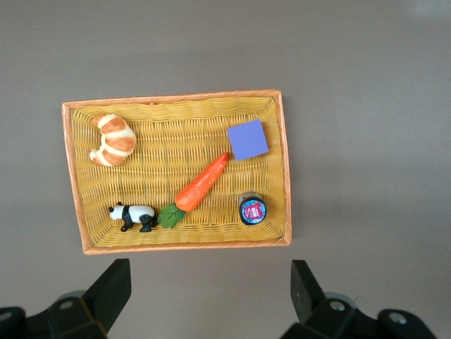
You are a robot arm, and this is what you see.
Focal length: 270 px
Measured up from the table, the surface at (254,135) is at 0.07 m.
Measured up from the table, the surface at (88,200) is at 0.04 m.
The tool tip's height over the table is 0.40 m.
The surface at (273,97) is 0.06 m above the table.
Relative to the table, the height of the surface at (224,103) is 0.04 m.
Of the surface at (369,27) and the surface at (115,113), the surface at (369,27) is lower.
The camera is 0.55 m above the table.
